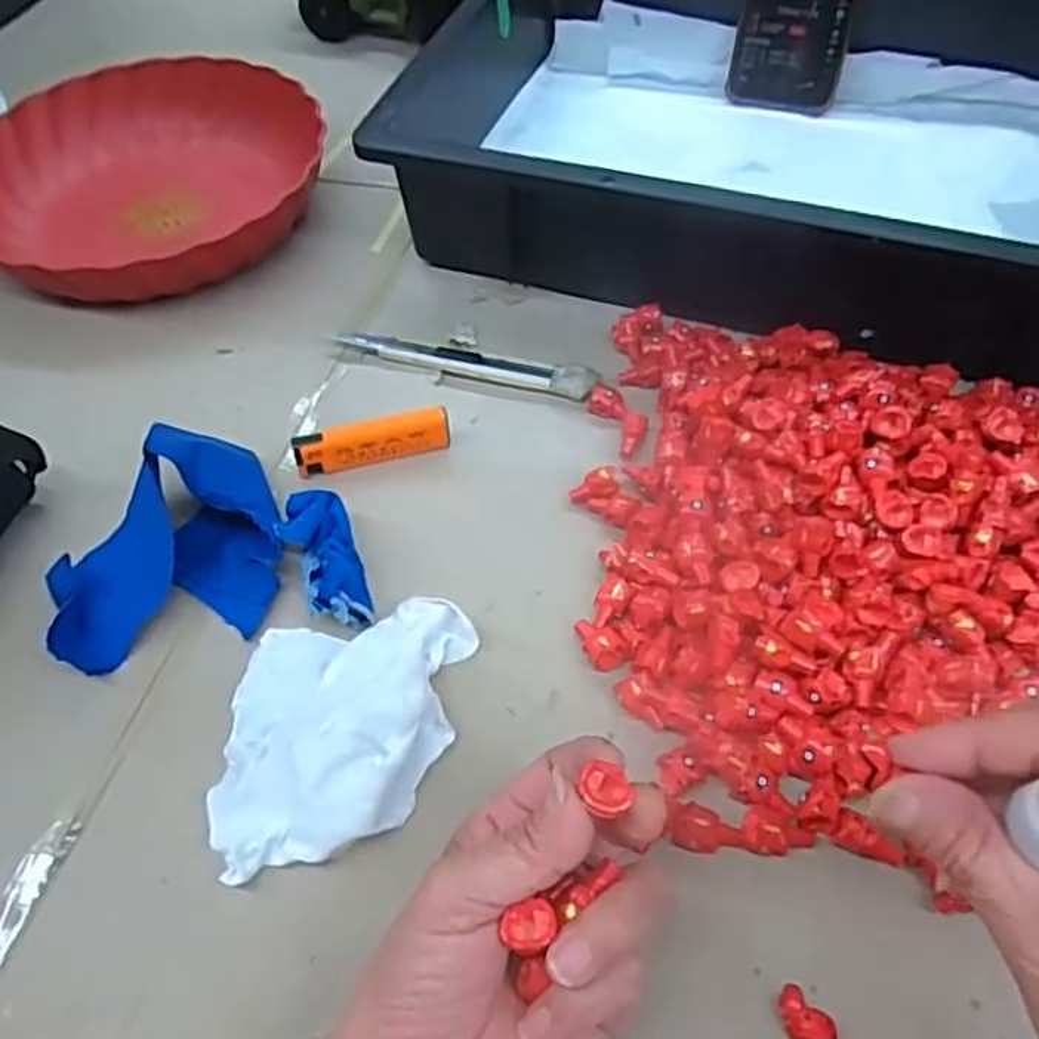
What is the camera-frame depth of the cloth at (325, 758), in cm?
35.2
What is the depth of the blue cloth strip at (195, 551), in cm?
39.6
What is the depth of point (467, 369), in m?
0.487
